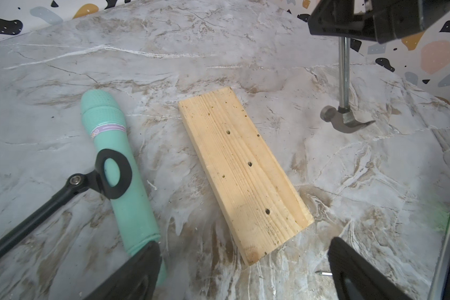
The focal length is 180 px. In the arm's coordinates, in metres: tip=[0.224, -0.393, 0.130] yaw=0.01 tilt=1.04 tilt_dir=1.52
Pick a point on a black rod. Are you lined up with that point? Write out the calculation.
Black rod: at (34, 215)
Spot straight below the gripper: (232, 258)
Error right in the image ≈ -0.187 m
Error up in the image ≈ 0.031 m
Image right, in the arm's axes = (cos(yaw), sin(yaw)) = (cos(0.01), sin(0.01)) = (1.000, 0.010)
Image up, in the arm's axes = (-sin(yaw), cos(yaw)) = (-0.010, 1.000)
Move = error right × image right + error up × image up = -0.187 × (1.000, 0.010) + 0.031 × (-0.010, 1.000) = (-0.187, 0.029) m
Goal = tip + move = (0.224, -0.393) + (-0.187, 0.029) = (0.037, -0.364) m
Length of the move = √((-0.187)² + 0.029²) = 0.189 m
Lined up (within 0.02 m)? 0.189 ≥ 0.02, so no
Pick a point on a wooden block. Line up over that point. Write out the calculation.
Wooden block: at (243, 171)
Spot straight below the gripper: (232, 258)
Error right in the image ≈ 0.007 m
Error up in the image ≈ 0.076 m
Image right, in the arm's axes = (cos(yaw), sin(yaw)) = (cos(0.01), sin(0.01)) = (1.000, 0.010)
Image up, in the arm's axes = (-sin(yaw), cos(yaw)) = (-0.010, 1.000)
Move = error right × image right + error up × image up = 0.007 × (1.000, 0.010) + 0.076 × (-0.010, 1.000) = (0.006, 0.076) m
Goal = tip + move = (0.224, -0.393) + (0.006, 0.076) = (0.230, -0.317) m
Length of the move = √(0.006² + 0.076²) = 0.076 m
Lined up before the move (within 0.02 m)? 0.076 ≥ 0.02, so no
